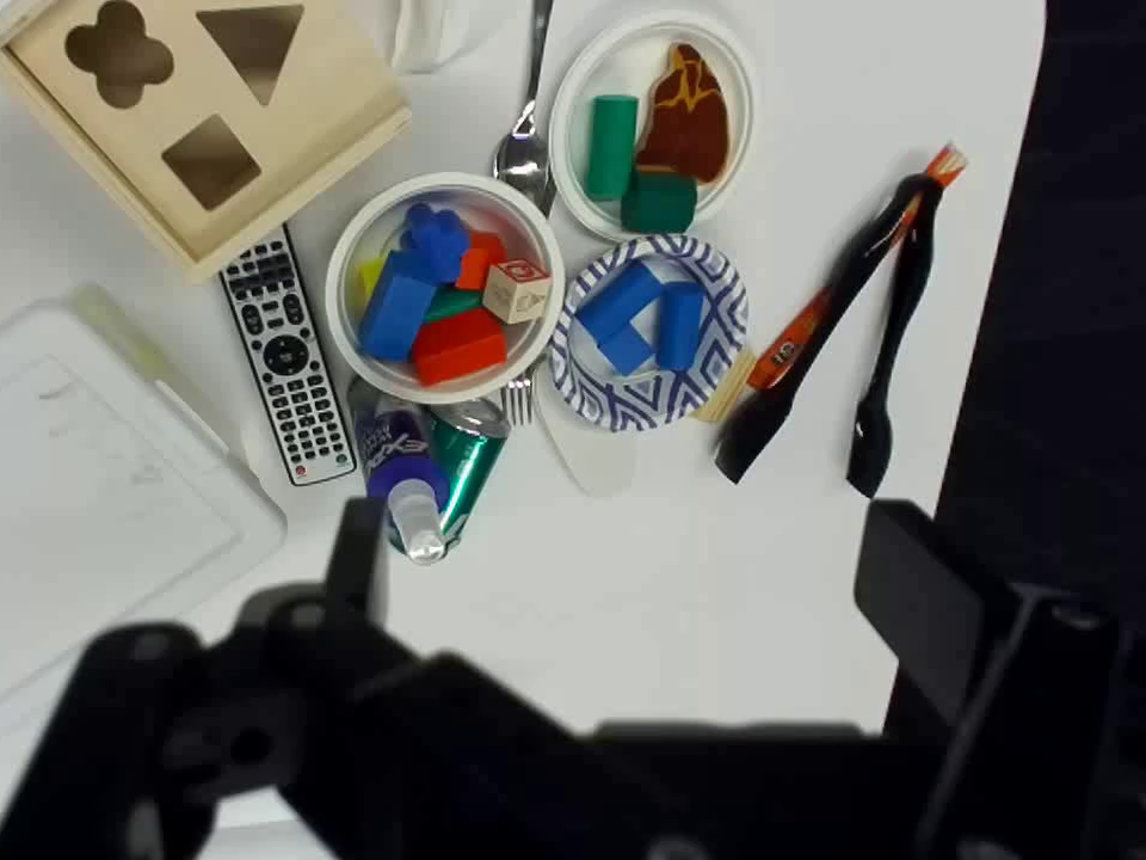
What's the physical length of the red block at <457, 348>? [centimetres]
6.1 centimetres
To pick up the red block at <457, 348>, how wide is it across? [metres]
0.040 metres
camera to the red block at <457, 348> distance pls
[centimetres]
57.2 centimetres
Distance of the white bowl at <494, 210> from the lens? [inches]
22.2 inches
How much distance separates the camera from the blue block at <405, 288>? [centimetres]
53.1 centimetres
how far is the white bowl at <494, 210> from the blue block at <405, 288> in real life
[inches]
3.4 inches
